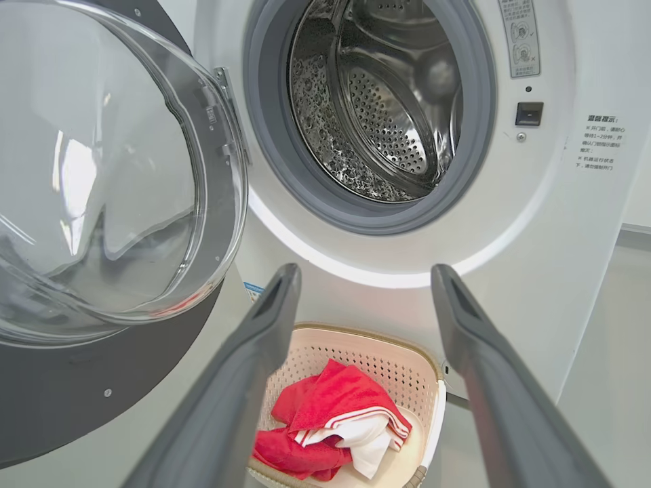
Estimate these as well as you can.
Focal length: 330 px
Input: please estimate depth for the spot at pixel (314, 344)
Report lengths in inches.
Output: 21.2 inches
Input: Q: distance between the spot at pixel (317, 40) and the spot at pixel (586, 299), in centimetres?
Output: 58.9 centimetres
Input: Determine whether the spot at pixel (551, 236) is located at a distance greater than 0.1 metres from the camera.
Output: Yes
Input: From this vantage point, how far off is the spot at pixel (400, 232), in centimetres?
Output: 41.8 centimetres
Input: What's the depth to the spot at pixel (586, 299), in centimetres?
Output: 31.3 centimetres
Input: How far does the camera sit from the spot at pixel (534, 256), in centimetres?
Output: 31.9 centimetres
